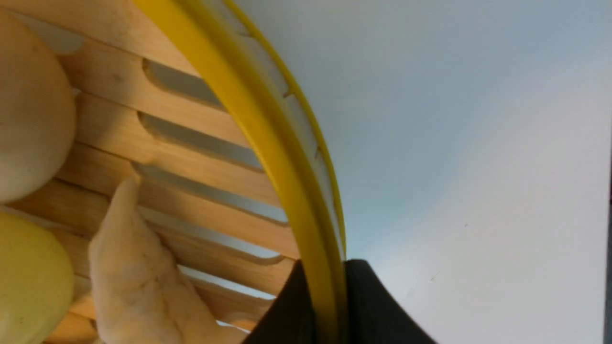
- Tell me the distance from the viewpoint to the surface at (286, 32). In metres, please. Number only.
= 0.179
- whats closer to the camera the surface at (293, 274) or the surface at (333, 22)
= surface at (293, 274)
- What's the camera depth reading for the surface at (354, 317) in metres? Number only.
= 0.093
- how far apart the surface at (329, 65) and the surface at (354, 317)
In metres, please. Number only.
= 0.122
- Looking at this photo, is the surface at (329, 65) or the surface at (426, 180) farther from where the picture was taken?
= surface at (426, 180)
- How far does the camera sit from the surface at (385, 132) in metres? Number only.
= 0.204
